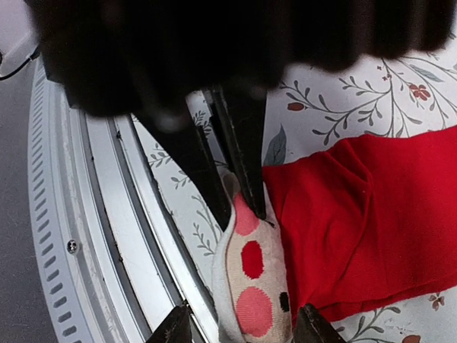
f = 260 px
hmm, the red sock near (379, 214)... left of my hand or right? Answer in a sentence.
Horizontally, the red sock near (379, 214) is offset from the gripper to the right.
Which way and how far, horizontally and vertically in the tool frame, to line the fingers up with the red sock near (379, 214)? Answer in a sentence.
The sideways and vertical offset from the gripper's axis to the red sock near (379, 214) is 6.7 cm right and 2.4 cm up.
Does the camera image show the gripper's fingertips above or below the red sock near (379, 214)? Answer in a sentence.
In the camera image, the gripper's fingertips are below the red sock near (379, 214).
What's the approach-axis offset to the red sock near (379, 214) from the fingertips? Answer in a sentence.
Ignoring sideways offset, the red sock near (379, 214) is ahead of the fingertips along the gripper's pointing direction by 3.2 cm.
